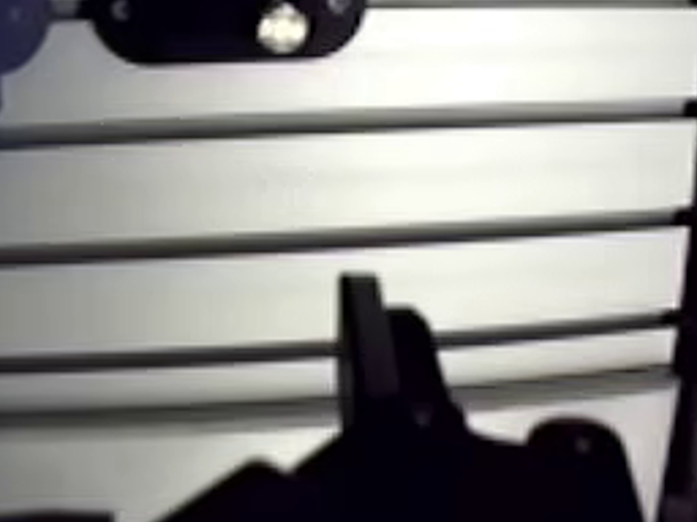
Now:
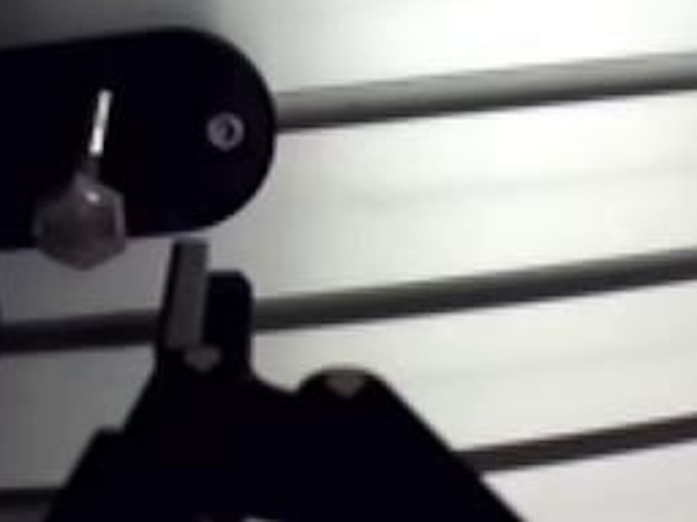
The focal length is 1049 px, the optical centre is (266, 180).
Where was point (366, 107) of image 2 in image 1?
[411, 0]
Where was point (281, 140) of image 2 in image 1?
[366, 11]
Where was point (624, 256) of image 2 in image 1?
[554, 102]
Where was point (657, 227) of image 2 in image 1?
[574, 86]
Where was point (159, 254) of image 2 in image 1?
[284, 75]
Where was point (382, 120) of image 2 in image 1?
[421, 7]
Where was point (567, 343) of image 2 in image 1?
[519, 156]
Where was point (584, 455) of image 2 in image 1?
[526, 236]
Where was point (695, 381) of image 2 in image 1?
[596, 190]
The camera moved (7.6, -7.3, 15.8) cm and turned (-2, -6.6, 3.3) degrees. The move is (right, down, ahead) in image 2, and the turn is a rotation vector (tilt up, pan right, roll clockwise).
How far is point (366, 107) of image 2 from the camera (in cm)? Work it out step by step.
Same point in image 1: (411, 0)
Lens distortion: small
Corrected for the turn = (411, 0) rotated by (2, 6.6, -3.3) degrees = (526, -54)
Parallax in y = -54 - 107 = -161 px
Pixels from centre = -54 - 180 = -234 px
Depth = (focal length * move down - pixels from centre * move ahead) / parallax = (1049 * (-7.3) - (-234) * 15.8) / (-161) = (-7657.7 - (-3697.2)) / (-161) = -3960.5 / (-161) = 24.6 cm
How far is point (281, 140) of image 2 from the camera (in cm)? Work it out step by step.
Same point in image 1: (366, 11)
Lens distortion: small
Corrected for the turn = (366, 11) rotated by (2, 6.6, -3.3) degrees = (480, -39)
Parallax in x = 480 - 281 = 199 px
Pixels from centre = 480 - 266 = 214 px
Depth = (focal length * move right - pixels from centre * move ahead) / parallax = (1049 * 7.6 - 214 * 15.8) / 199 = (7972.4 - 3381.2) / 199 = 4591.2 / 199 = 23.1 cm
